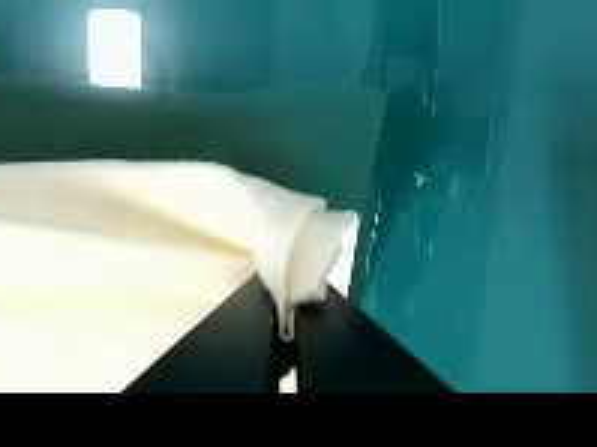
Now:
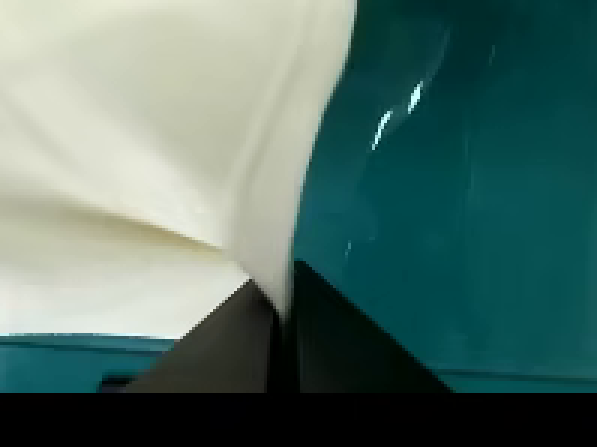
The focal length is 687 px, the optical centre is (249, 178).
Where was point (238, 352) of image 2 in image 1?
on the gripper
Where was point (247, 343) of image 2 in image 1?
on the gripper
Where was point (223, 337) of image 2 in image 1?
on the gripper
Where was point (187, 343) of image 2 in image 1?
on the gripper
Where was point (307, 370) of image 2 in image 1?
on the gripper
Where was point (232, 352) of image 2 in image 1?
on the gripper
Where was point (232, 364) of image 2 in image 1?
on the gripper
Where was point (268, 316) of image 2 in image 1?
on the gripper
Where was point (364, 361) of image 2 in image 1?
on the gripper
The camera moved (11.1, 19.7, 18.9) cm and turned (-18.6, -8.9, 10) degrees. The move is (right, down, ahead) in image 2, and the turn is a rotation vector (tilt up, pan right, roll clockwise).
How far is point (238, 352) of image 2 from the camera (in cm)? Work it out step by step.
In image 1: it moves with the camera, so can't triangulate
Depth ~ 11.6 cm
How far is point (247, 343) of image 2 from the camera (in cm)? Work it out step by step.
In image 1: it moves with the camera, so can't triangulate
Depth ~ 12.0 cm
